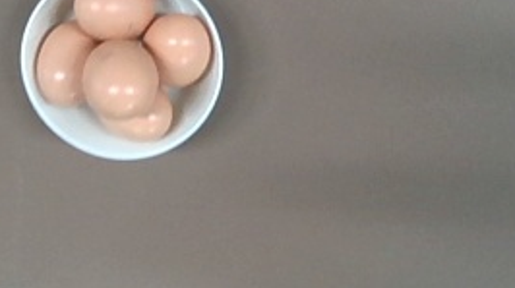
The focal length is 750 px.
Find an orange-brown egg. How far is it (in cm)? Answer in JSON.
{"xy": [179, 41], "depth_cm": 43.1}
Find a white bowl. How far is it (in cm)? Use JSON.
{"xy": [76, 124], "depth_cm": 46.0}
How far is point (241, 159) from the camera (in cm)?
50.4
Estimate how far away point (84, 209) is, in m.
0.524
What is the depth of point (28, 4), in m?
0.475
